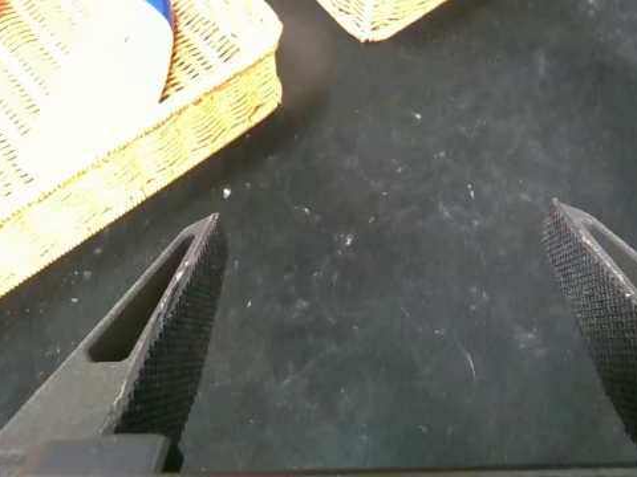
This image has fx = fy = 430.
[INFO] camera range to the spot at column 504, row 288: 11.4 in
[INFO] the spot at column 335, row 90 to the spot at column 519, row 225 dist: 6.9 in
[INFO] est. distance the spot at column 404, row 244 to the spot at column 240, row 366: 5.3 in
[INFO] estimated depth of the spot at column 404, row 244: 11.7 in
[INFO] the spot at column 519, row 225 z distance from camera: 12.0 in
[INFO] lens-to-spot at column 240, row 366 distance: 10.6 in
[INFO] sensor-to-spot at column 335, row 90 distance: 13.4 in
